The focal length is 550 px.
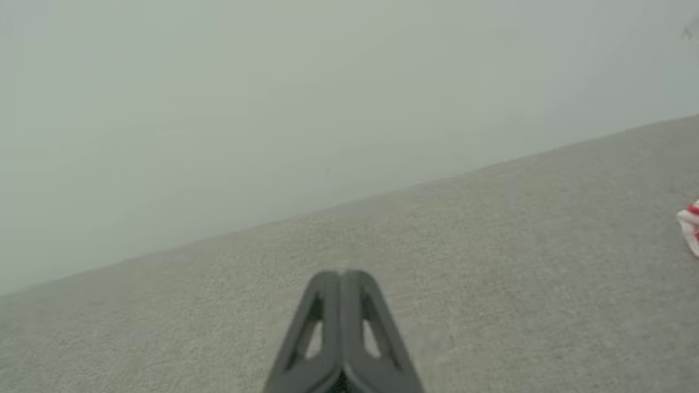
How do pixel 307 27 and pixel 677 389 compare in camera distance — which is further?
pixel 307 27

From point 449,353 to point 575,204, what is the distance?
15.9 centimetres

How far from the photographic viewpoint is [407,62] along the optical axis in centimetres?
62.9

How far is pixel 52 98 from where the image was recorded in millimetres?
653

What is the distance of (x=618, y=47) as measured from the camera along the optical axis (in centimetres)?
62.1

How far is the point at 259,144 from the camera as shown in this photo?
666mm

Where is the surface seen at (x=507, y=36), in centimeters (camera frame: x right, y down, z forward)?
(17.0, -17.1, 61.8)

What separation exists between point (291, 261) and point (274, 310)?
2.69 inches

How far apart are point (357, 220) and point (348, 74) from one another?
9.50 inches

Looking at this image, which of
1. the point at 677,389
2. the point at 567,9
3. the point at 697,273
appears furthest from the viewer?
the point at 567,9

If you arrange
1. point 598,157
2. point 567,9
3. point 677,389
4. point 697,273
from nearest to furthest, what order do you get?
point 677,389 < point 697,273 < point 598,157 < point 567,9

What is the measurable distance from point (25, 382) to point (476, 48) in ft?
1.747

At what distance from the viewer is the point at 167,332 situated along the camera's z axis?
367 mm

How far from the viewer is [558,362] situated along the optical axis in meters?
0.248

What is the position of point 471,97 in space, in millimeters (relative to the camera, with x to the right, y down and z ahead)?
(138, -111, 642)

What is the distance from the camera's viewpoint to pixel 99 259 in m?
0.737

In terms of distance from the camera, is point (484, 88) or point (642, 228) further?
point (484, 88)

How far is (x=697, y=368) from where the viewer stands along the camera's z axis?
22.7 cm

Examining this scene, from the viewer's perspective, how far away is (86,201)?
703 millimetres

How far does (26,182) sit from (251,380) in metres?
0.554

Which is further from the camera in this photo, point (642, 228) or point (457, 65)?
point (457, 65)

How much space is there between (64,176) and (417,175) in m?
0.444

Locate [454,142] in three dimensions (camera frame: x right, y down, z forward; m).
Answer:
(0.123, -0.063, 0.661)
